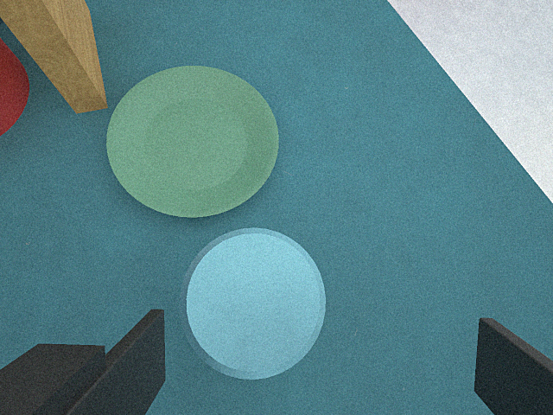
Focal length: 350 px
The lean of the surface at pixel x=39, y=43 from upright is 0°.
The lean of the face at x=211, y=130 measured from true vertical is 90°.
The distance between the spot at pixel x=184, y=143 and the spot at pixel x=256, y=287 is 18.0 cm.
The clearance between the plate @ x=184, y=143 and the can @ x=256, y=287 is 3.8 cm.
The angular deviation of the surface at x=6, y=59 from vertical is 0°.
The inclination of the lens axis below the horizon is 72°.
